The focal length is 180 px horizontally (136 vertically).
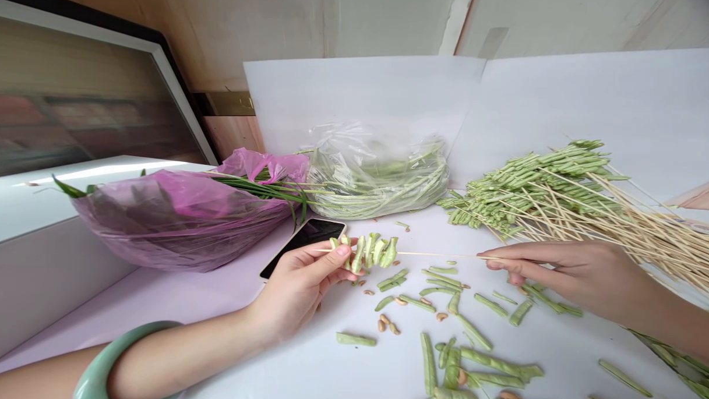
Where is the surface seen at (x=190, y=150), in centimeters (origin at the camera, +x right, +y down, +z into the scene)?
(-49.1, -19.4, 50.5)

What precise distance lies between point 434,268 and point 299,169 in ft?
0.995

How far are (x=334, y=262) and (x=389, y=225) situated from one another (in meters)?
0.212

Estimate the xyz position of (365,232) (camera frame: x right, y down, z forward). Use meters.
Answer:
(0.020, 0.081, 0.342)

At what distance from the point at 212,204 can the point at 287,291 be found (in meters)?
0.132

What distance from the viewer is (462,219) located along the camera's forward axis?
36.5 cm

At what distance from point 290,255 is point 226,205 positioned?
9.9cm

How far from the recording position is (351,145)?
34.1 cm

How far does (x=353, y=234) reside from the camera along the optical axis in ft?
1.107

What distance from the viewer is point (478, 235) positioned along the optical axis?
339 millimetres

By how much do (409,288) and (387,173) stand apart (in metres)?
0.310

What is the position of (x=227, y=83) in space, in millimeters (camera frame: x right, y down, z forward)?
(-330, -402, 448)

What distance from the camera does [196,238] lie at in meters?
0.183

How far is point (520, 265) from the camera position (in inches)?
7.30

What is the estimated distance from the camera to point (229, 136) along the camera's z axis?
52.9 centimetres

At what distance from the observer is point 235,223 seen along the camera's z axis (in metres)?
0.205

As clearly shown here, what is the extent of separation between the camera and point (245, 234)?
245 mm
